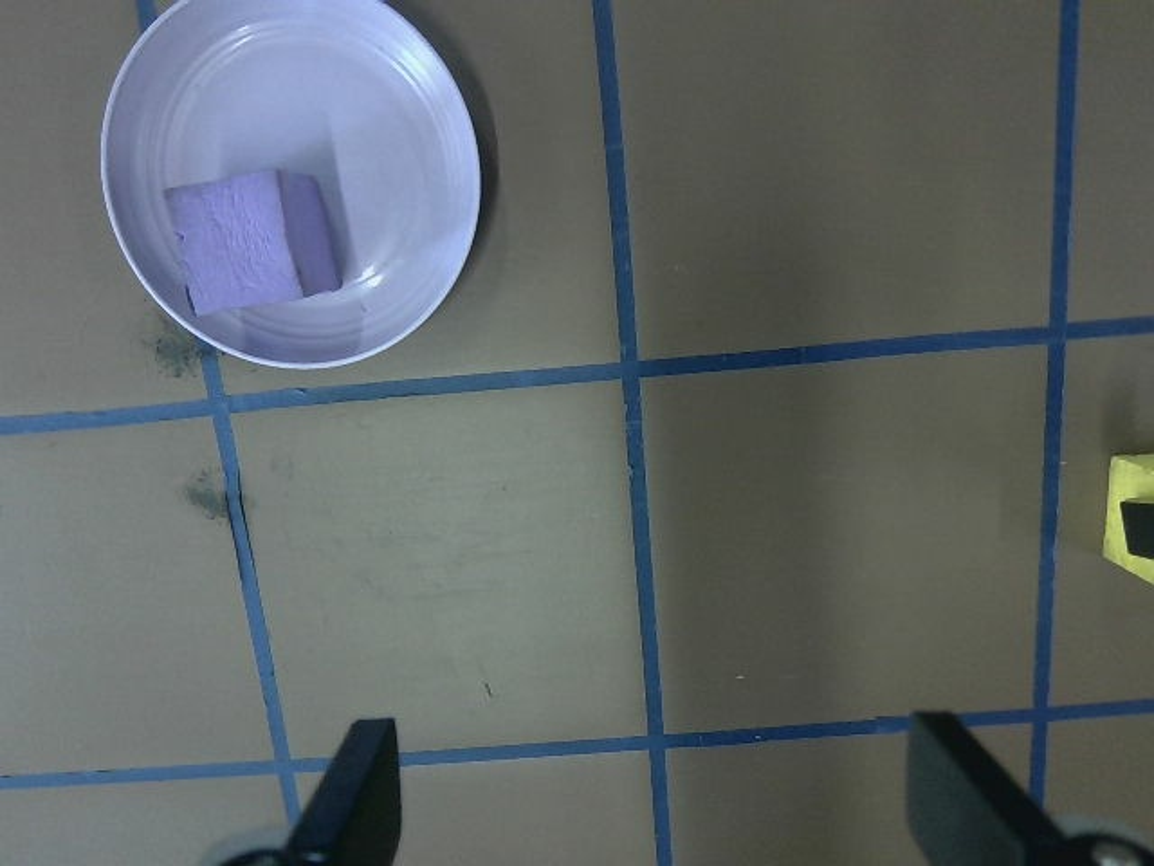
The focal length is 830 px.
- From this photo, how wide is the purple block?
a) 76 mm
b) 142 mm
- a)
